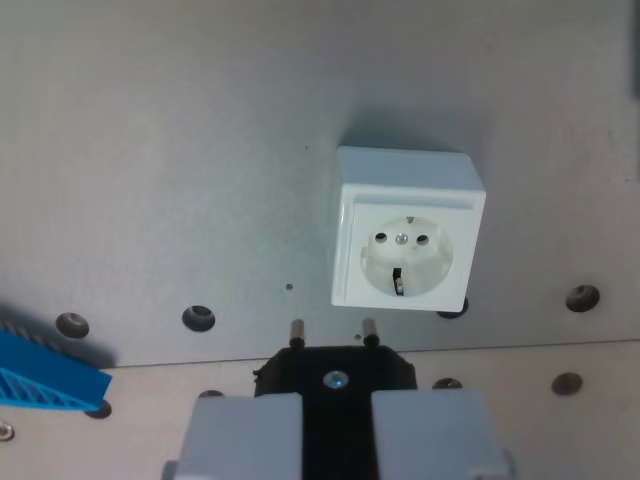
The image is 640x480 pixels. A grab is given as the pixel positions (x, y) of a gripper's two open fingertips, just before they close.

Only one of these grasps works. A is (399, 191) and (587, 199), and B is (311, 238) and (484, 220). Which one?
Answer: B

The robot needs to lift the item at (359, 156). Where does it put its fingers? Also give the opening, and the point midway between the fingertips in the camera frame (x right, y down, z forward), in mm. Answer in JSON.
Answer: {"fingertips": [[310, 218], [486, 229]], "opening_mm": 85, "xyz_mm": [34, -12, 293]}

